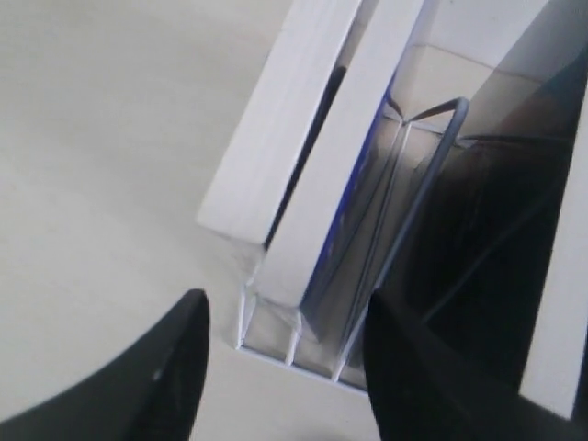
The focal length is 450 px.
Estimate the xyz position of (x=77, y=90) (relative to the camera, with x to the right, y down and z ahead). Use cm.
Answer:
(-17.3, -8.9, 36.7)

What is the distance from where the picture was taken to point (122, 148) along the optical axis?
34.9cm

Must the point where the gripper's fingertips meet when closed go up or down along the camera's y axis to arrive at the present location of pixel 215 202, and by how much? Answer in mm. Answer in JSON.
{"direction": "up", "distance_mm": 32}

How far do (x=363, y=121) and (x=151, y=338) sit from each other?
0.066 meters

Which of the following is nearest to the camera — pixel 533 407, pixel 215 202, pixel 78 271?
pixel 533 407

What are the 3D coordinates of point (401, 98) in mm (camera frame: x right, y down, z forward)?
(86, -81, 359)

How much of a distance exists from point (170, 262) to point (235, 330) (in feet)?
0.218

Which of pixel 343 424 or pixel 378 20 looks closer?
pixel 378 20

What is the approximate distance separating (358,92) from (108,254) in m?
0.265

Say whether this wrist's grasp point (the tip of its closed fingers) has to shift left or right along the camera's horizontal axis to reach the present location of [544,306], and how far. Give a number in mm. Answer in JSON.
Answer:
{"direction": "right", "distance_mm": 51}

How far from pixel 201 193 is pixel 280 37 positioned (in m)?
0.239

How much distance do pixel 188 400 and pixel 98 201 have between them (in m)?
0.270

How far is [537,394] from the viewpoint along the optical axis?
3.39 inches

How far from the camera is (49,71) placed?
0.374 m

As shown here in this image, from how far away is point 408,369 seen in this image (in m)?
0.086

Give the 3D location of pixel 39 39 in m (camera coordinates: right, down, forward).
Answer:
(-0.213, -0.136, 0.385)

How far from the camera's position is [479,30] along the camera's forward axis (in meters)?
0.337

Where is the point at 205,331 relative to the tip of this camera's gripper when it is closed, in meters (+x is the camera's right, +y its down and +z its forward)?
(-0.021, 0.000, -0.011)

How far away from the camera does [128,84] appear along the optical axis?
1.206 ft

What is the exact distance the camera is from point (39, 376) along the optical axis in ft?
0.970

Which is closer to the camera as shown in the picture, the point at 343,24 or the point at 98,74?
the point at 343,24

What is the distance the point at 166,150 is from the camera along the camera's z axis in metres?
0.348

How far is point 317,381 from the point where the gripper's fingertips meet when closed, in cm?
19.1

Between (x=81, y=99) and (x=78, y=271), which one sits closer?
(x=78, y=271)

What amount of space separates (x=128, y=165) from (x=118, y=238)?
0.186 ft

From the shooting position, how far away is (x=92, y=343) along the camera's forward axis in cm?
30.2

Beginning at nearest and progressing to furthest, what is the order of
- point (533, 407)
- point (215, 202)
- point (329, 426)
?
point (533, 407)
point (215, 202)
point (329, 426)
